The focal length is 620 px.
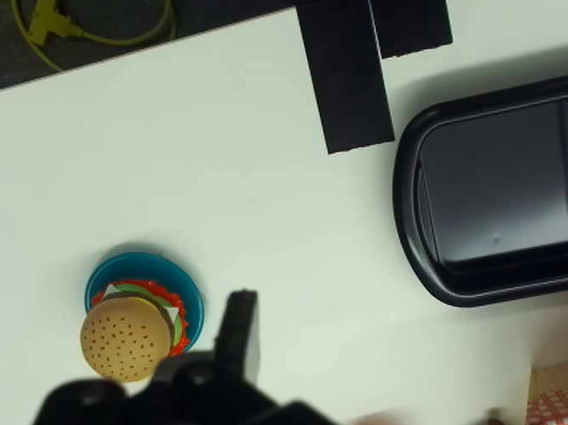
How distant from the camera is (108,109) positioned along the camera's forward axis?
1.547 feet

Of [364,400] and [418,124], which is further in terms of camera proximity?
[364,400]

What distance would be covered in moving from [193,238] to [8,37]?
113.5 centimetres

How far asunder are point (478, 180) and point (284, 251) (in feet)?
0.51

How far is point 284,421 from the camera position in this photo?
94 millimetres

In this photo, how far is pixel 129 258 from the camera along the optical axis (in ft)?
1.64

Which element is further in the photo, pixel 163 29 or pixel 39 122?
pixel 163 29

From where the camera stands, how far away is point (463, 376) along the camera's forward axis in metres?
0.51

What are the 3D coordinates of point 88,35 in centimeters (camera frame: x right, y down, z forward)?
(-42.5, -38.7, 137.9)

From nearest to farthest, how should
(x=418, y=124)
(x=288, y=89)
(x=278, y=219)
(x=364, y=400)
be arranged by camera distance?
(x=418, y=124) < (x=288, y=89) < (x=278, y=219) < (x=364, y=400)

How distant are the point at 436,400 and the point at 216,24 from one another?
103.0 centimetres

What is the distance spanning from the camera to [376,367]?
0.51 meters

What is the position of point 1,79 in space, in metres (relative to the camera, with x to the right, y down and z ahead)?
(-0.639, -0.300, 1.437)

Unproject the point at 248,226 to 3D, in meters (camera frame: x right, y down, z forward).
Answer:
(-0.027, 0.011, 0.485)

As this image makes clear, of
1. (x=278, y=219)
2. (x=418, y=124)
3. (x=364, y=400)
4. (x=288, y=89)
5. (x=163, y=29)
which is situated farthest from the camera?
(x=163, y=29)

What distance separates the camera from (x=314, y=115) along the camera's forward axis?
1.488 ft

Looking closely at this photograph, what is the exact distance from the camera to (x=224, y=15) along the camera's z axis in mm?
1328

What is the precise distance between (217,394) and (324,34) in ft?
1.19

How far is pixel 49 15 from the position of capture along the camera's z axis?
4.487 feet

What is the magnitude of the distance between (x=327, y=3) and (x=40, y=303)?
13.41 inches

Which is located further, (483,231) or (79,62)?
(79,62)

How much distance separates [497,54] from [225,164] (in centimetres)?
20.9

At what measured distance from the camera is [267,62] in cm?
44.5
